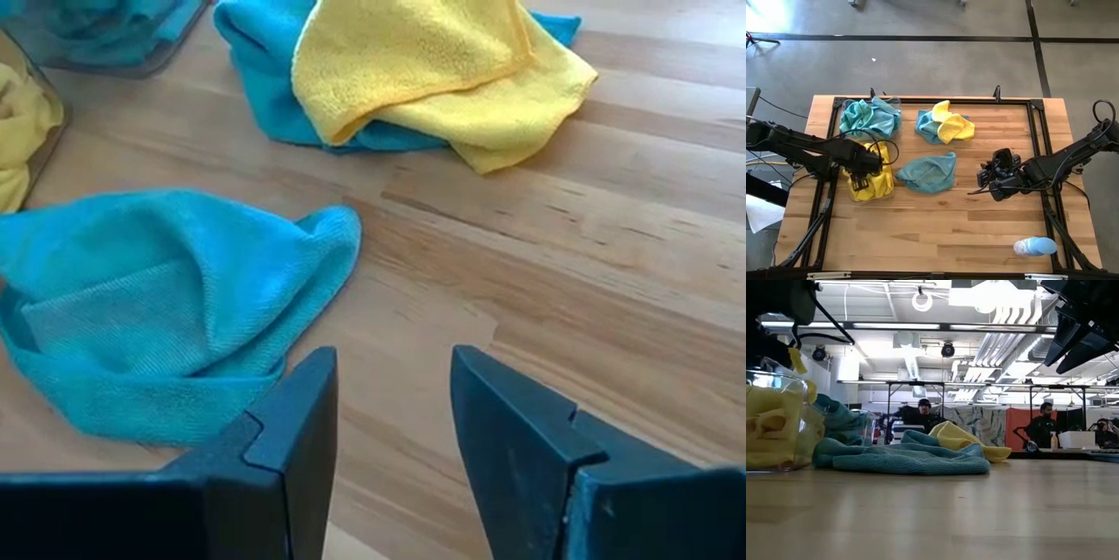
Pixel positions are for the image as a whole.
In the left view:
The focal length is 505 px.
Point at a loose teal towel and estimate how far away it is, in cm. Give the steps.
Location: (158, 311)
Edge pixels: (169, 190), (169, 444)
Span in pixels = 444 - 190 = 254 px
True span ≈ 15.2 cm
Distance from the camera = focal length · true span / span in pixels = 505 · 15.2 / 254 = 30.2 cm
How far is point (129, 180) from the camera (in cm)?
38.0
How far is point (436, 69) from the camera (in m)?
0.30
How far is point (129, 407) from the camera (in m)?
0.28
